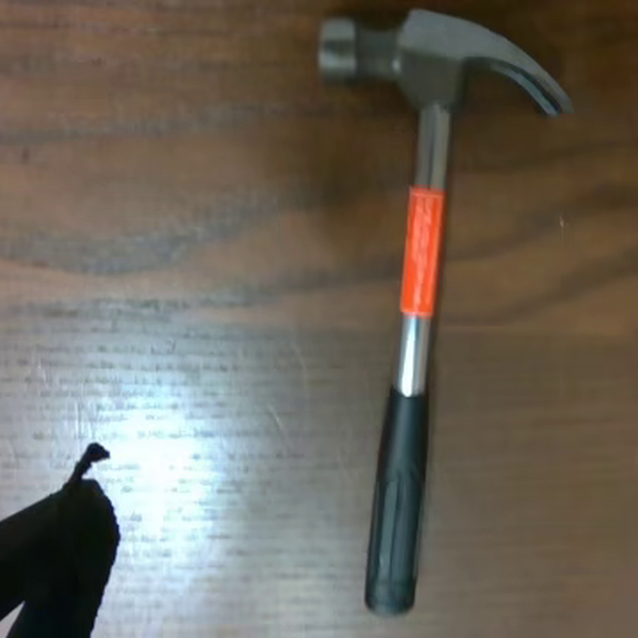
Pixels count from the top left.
[INFO] the hammer L-R distance from jaws: 9 millimeters right
[INFO] the hammer ahead of fingertips along the approach axis: 85 millimeters
[INFO] the hammer vertical offset from gripper line, gripper frame: 71 millimeters up
